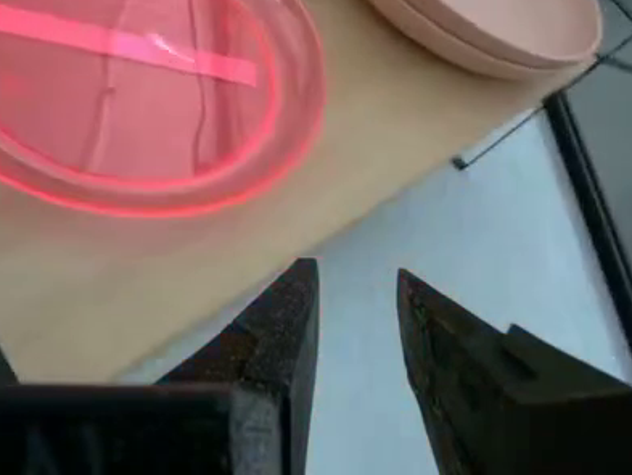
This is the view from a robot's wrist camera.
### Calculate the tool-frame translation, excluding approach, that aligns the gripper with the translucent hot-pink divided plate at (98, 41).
85 mm to the left, then 39 mm up

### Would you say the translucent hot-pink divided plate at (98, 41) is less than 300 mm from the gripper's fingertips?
yes

